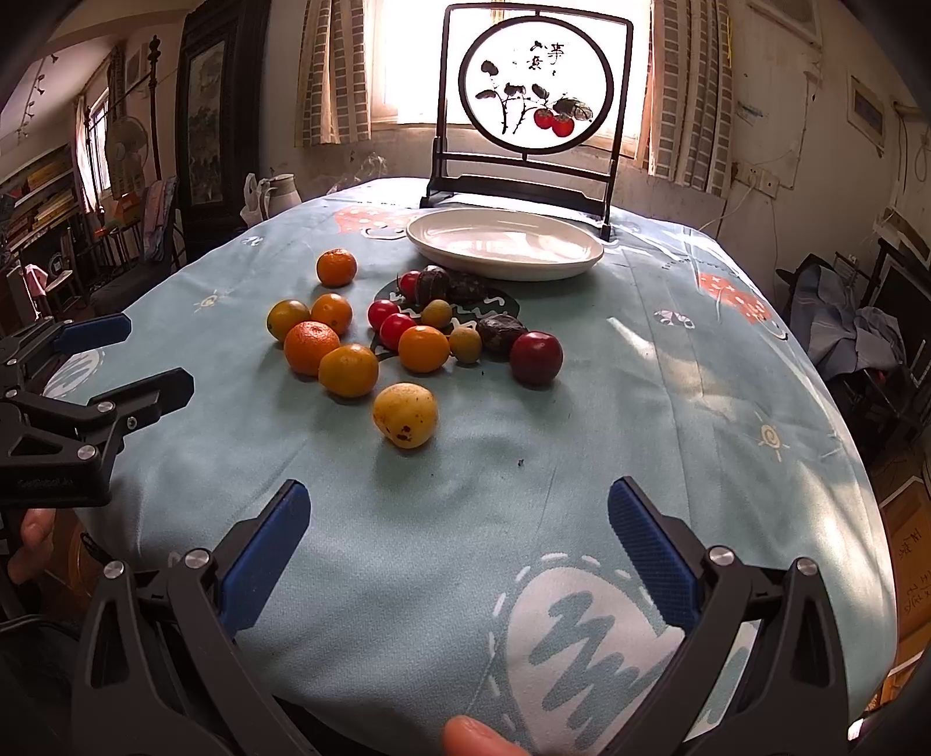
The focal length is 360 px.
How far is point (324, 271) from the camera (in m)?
0.36
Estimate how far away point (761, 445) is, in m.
0.20
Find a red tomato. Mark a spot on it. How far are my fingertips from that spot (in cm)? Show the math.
Where the fingertips would meet: at (464, 478), depth: about 12.9 cm
Red tomato: at (395, 324), depth: about 27.7 cm
Ahead = object depth - fingertip depth = 27.7 - 12.9 = 14.8 cm
Right of the fingertips: about -5.3 cm
Down from the fingertips: about -8.0 cm
Straight-line distance = sqrt(ahead^2 + right^2 + down^2) = sqrt(14.8^2 + (-5.3)^2 + (-8.0)^2) = 17.6 cm
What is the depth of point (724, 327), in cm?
33.7
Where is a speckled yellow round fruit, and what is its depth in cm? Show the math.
Pixel: (405, 413)
Edges: (383, 389), (430, 436)
Span in pixels = sqrt((430 - 383)^2 + (436 - 389)^2) = 66 px
Physical span: about 3.9 cm
Depth = focal length * physical span / span in pixels = 360 * 3.9 / 66 = 21.3 cm
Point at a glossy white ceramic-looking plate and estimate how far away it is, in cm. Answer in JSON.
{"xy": [509, 245], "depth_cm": 46.4}
